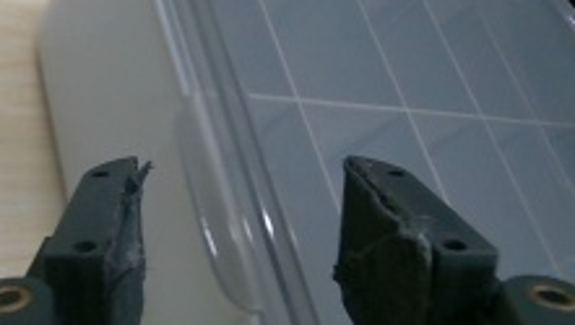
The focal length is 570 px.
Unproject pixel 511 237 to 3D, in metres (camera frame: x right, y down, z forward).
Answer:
(0.101, 0.035, 0.279)

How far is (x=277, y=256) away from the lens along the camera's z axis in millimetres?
113

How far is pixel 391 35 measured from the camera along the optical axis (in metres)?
0.274

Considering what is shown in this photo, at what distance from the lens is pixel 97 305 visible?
0.069 m

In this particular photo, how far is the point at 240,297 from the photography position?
0.110 m

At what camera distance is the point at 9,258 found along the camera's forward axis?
6.01 inches

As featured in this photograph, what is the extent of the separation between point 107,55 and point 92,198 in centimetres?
7.8

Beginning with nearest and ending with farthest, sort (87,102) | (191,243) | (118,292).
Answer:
(118,292) → (191,243) → (87,102)

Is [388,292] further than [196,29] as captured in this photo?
No

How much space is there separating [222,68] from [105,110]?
45 mm

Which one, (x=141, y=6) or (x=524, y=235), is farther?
(x=524, y=235)

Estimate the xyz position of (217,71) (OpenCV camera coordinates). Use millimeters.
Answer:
(-16, -20, 124)

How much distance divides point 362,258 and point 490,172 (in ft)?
0.684

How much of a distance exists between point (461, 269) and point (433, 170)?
0.193 meters

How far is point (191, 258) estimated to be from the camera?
0.125 meters

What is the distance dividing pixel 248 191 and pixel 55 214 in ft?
0.276

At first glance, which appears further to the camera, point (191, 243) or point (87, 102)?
point (87, 102)

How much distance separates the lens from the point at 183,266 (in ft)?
0.416

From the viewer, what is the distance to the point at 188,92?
120 mm

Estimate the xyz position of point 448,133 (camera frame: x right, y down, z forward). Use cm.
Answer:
(7.4, -1.3, 27.8)

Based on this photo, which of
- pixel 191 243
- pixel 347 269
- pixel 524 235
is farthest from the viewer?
pixel 524 235

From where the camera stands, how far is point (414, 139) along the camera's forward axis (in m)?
0.263
